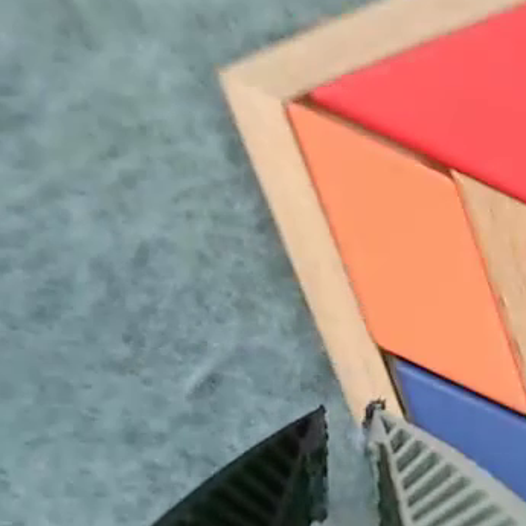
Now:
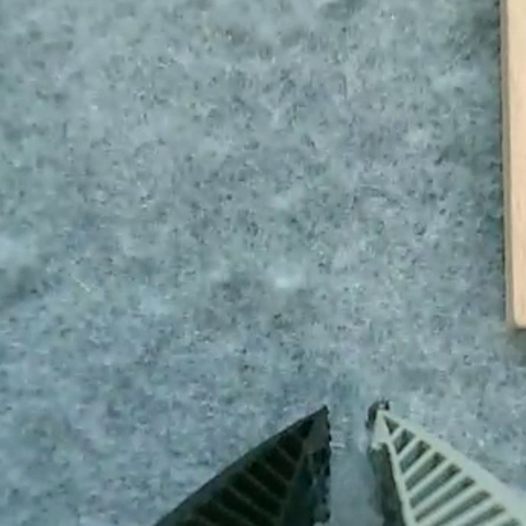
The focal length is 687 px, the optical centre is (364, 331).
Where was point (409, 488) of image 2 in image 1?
on the gripper
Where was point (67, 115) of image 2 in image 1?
out of view
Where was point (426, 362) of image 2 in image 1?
out of view
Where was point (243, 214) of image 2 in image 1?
out of view
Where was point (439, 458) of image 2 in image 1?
on the gripper
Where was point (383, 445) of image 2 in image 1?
on the gripper
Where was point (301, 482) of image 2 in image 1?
on the gripper
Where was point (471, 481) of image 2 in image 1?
on the gripper
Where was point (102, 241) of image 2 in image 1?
out of view
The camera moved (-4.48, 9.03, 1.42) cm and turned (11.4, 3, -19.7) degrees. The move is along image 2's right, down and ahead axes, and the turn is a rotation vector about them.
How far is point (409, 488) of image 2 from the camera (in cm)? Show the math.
Same point in image 1: it moves with the camera, so can't triangulate
Depth ≈ 10.5 cm
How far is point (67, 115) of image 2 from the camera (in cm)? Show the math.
Same point in image 1: out of view, so can't triangulate
Depth ≈ 13.5 cm
